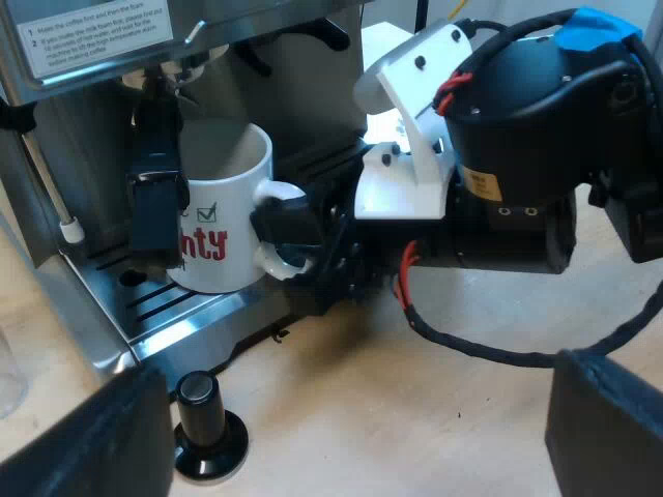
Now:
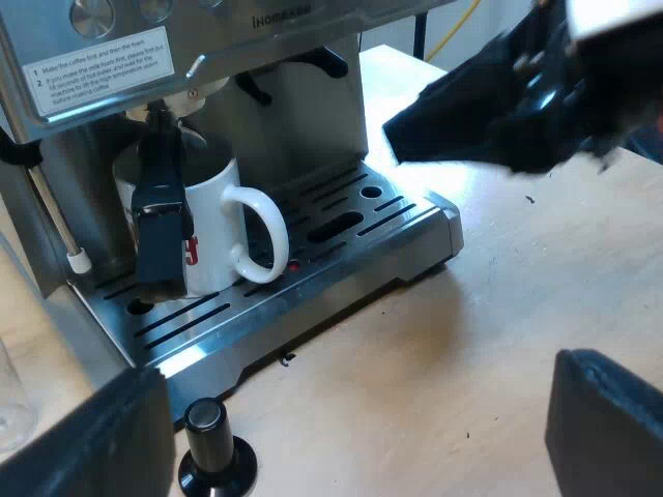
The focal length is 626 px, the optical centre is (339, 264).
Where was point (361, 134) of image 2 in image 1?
[360, 110]
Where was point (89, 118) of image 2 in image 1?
[85, 82]
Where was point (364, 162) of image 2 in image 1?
[362, 139]
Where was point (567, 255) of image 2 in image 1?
hidden
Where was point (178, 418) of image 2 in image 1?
[171, 391]
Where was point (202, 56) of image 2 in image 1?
[202, 22]
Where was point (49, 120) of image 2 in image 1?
[44, 83]
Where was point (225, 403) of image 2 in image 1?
[217, 377]
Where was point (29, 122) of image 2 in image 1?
[23, 84]
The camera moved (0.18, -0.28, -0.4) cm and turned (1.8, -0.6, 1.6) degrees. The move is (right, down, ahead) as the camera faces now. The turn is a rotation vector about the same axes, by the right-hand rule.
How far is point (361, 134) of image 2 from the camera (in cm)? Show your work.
In image 1: (360, 110)
Lens distortion: small
With the camera's turn undone = (360, 110) rotated by (-1.8, 0.6, -1.6) degrees = (362, 130)
Parallax in y = 130 - 134 = -4 px, too small to triangulate
Estimated depth ≈ 59.4 cm
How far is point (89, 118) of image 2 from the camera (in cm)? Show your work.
In image 1: (85, 82)
Lens distortion: small
With the camera's turn undone = (85, 82) rotated by (-1.8, 0.6, -1.6) degrees = (90, 111)
Parallax in y = 111 - 118 = -7 px, too small to triangulate
Estimated depth ≈ 30.6 cm
